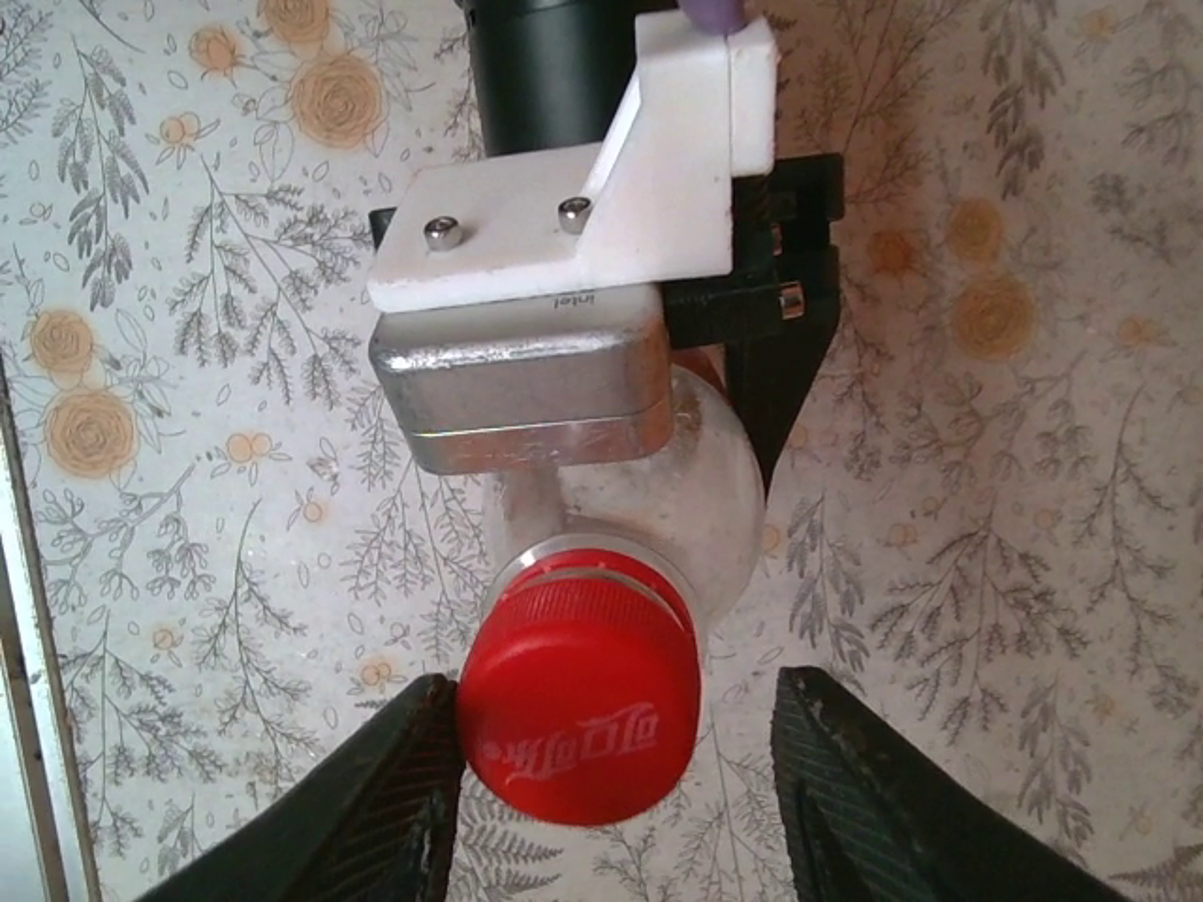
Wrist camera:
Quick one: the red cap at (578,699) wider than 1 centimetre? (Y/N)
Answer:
Y
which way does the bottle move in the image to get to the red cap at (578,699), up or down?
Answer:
down
